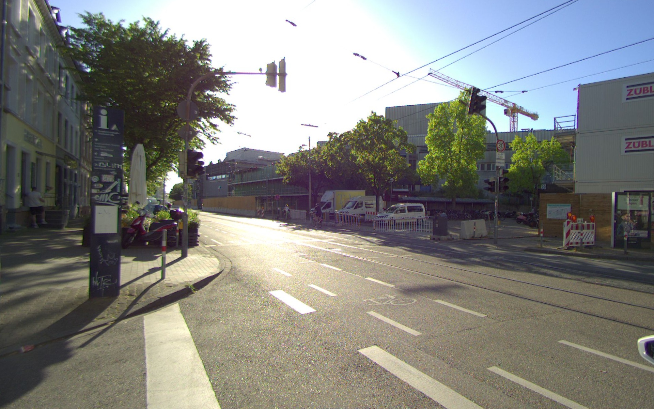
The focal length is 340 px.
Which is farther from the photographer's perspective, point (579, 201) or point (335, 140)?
point (335, 140)

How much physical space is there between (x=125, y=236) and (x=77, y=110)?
2452cm

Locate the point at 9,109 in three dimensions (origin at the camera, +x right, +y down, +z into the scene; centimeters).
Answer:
(-1245, -361, 1302)

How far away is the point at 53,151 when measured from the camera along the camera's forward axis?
67.5 feet

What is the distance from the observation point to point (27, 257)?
7.74 m

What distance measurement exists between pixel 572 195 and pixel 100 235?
73.7ft

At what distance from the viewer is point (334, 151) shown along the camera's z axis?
31.2m

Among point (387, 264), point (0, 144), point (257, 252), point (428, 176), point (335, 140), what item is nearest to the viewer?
point (387, 264)

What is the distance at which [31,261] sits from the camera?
290 inches

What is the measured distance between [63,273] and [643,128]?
2570 cm

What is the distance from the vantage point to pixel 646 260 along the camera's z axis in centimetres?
1112

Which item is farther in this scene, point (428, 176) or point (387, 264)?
point (428, 176)

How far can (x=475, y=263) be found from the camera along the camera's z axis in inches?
377

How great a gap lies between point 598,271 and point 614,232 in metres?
7.96

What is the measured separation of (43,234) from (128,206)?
4.24 m

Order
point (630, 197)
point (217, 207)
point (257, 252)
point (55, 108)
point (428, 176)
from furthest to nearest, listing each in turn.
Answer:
1. point (217, 207)
2. point (428, 176)
3. point (55, 108)
4. point (630, 197)
5. point (257, 252)

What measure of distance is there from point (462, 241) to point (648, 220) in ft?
31.4

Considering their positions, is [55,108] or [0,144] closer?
[0,144]

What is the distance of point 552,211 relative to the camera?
65.5 ft

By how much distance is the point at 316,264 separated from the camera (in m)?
8.56

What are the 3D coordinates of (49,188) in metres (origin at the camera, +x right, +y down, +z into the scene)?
(-16.48, -1.03, 19.73)

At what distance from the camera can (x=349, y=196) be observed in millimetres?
35431

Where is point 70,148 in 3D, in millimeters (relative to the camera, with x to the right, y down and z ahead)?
(-19699, -4268, 25505)
